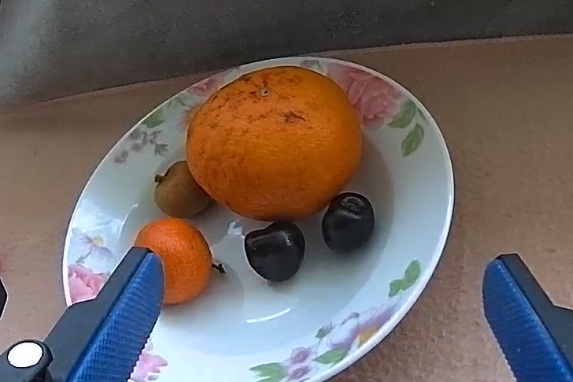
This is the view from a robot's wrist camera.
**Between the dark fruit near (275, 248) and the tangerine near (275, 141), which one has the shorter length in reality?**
The dark fruit

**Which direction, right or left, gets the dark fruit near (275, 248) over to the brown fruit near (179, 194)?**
Left

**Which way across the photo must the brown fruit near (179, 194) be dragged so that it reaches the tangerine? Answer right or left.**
Right

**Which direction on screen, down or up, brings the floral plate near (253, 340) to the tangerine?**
Up

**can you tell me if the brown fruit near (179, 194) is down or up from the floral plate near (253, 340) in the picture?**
Up

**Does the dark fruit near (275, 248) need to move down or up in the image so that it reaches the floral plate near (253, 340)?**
Down

